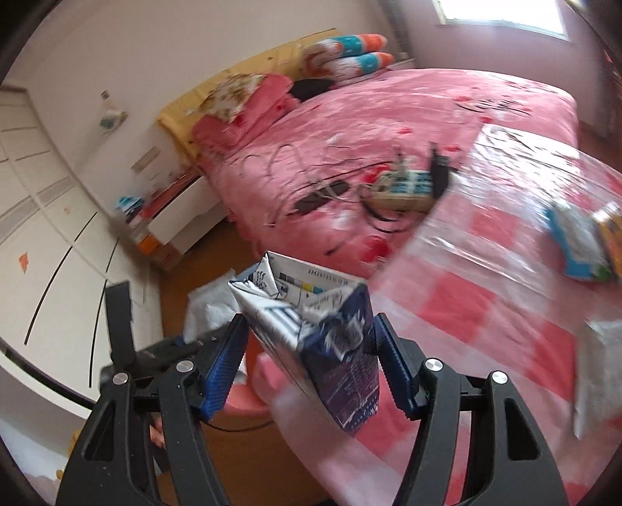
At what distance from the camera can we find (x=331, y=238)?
1.450 feet

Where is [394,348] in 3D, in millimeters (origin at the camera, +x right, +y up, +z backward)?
(31, -35, -85)

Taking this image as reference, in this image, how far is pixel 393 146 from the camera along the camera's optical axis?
602 mm

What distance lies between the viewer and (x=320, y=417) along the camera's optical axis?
16.5 centimetres

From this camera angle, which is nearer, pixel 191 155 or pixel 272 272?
pixel 272 272

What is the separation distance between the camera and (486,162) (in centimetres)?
27.0

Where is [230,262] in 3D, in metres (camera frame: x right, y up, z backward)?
(-0.499, -0.028, -1.388)

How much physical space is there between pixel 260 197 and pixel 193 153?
1.256 meters

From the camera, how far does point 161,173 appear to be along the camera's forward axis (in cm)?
155.8

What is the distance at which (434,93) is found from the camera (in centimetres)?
78.2

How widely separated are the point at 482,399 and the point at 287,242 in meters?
0.504

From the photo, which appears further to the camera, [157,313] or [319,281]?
[157,313]

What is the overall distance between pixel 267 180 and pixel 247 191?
0.096 meters

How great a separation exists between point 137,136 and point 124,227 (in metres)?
0.723

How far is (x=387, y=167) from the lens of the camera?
0.545m

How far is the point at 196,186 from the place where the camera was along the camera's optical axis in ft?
4.434

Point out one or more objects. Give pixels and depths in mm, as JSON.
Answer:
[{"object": "blue carton", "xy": [331, 343], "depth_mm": 84}]

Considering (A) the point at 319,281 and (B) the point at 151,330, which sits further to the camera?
(B) the point at 151,330
